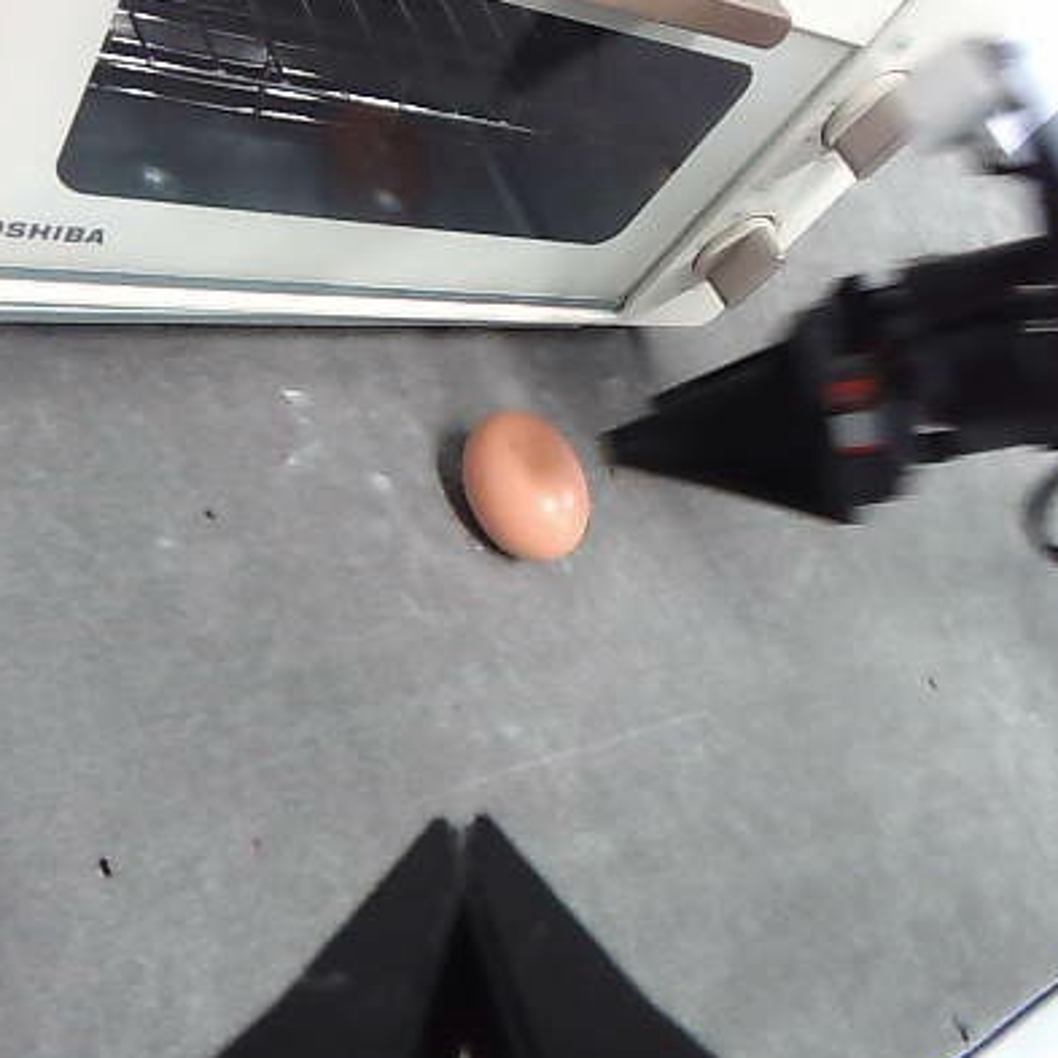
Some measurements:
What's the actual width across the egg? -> 0.048 m or so.
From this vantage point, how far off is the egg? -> The depth is 0.456 m.
